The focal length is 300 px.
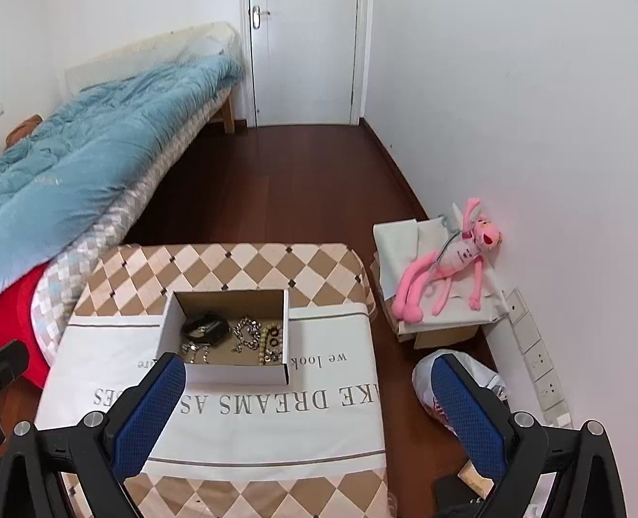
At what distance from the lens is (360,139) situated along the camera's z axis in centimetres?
215.1

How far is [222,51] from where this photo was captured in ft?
5.367

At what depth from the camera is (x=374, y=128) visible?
2.072 meters

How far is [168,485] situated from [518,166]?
39.95 inches

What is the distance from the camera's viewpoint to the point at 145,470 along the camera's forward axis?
0.273 metres

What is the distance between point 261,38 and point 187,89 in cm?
108.8

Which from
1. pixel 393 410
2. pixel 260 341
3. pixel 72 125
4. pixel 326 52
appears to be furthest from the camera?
pixel 326 52

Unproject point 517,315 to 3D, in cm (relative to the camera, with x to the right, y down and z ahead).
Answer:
(56.6, 15.2, 69.3)

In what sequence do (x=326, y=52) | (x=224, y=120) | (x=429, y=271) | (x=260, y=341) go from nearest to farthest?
(x=260, y=341) → (x=429, y=271) → (x=326, y=52) → (x=224, y=120)

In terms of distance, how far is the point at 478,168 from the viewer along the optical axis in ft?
2.833

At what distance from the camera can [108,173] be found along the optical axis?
61.2cm

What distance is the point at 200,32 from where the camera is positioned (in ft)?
5.130

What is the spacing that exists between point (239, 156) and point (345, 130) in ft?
3.048

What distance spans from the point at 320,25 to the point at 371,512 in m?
2.537

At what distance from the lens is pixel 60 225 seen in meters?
0.485

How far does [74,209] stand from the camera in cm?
52.1

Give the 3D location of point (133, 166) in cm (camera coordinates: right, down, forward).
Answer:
(-53.4, -27.6, 70.8)

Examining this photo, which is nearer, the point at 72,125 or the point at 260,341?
the point at 260,341

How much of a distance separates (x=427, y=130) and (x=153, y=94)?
1443 millimetres

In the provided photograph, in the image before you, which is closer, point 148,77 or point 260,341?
point 260,341

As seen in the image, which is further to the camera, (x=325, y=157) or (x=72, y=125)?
(x=325, y=157)

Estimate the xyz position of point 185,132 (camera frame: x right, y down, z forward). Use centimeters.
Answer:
(-58.7, -57.3, 114.6)

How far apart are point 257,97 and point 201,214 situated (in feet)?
4.252
